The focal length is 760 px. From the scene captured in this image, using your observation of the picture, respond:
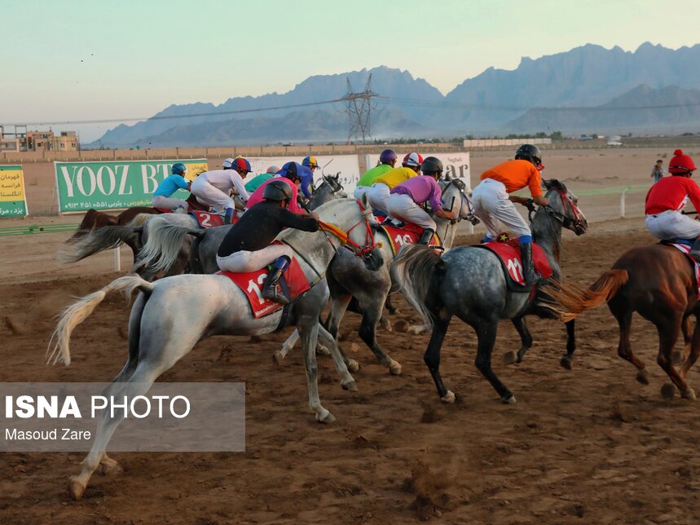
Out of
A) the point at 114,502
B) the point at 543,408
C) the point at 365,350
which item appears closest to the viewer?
the point at 114,502

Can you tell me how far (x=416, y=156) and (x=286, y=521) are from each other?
808cm

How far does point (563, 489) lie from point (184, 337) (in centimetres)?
336

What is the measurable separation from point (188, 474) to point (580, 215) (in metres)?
5.65

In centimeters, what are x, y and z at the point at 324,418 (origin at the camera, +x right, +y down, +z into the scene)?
(-26, 160, 776)

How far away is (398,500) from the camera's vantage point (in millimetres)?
5913

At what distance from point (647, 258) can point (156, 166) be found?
20.4 meters

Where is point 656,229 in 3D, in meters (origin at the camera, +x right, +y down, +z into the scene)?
(3.51, -0.38, 8.60)

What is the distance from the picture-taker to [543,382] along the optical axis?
8910 mm

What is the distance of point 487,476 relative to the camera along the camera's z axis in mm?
6313

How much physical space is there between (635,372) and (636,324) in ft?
8.05

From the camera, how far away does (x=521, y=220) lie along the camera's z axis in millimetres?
8750

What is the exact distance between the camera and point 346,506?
19.1 ft

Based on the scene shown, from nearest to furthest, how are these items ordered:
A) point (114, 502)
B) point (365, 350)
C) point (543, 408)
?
point (114, 502), point (543, 408), point (365, 350)

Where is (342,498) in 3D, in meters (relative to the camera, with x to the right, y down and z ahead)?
(-0.06, 1.86, 5.98)

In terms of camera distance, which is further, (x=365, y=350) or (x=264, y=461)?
(x=365, y=350)

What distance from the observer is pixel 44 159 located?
61.2 metres

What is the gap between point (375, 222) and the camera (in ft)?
31.1

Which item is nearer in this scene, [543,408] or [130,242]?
[543,408]

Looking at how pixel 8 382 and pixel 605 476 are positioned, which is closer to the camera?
pixel 605 476

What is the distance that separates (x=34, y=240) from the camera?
827 inches

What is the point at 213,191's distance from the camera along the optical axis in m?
12.3

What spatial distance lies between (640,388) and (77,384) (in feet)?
21.7
